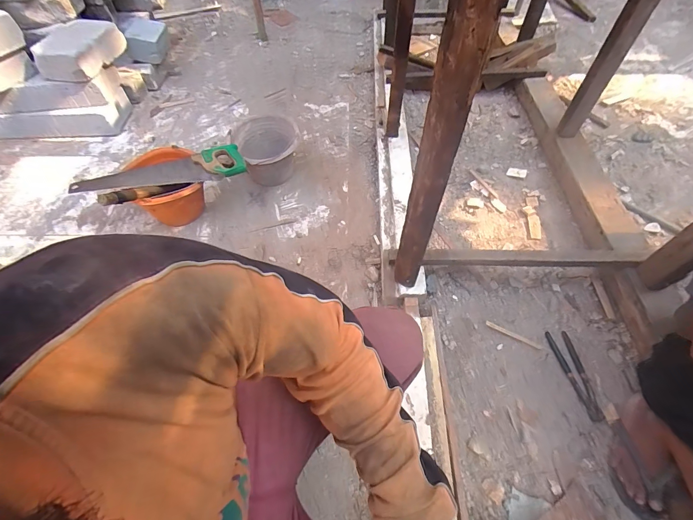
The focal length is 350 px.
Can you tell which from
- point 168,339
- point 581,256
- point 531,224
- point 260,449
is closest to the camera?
point 168,339

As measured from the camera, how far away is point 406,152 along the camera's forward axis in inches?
49.73

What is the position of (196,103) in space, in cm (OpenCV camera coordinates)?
(-66.1, -68.6, 152.1)

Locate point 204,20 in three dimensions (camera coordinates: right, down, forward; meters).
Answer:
(-0.793, -1.340, 1.939)

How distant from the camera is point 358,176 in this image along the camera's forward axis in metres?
1.272

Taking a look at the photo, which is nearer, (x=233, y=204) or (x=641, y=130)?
(x=233, y=204)

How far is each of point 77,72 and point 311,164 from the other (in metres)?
0.895

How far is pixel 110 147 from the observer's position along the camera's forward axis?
4.415 feet

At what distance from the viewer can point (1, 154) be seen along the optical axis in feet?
4.454

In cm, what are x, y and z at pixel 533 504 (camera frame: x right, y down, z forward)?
(38.6, 50.6, 71.5)

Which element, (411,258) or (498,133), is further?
(498,133)

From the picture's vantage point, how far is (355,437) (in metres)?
0.368

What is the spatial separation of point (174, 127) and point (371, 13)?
1.309 m

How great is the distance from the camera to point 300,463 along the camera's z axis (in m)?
0.478

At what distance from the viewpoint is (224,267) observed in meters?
0.248

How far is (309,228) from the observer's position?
1.128 metres

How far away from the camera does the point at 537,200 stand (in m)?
1.206

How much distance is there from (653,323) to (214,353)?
3.433 ft

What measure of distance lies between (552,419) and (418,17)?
6.660 ft

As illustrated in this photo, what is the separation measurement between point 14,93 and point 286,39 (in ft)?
4.007

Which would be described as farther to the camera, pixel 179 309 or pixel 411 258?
pixel 411 258

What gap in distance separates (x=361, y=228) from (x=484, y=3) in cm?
74.1

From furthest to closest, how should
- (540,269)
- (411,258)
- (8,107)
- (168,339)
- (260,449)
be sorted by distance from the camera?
(8,107) > (540,269) > (411,258) > (260,449) > (168,339)
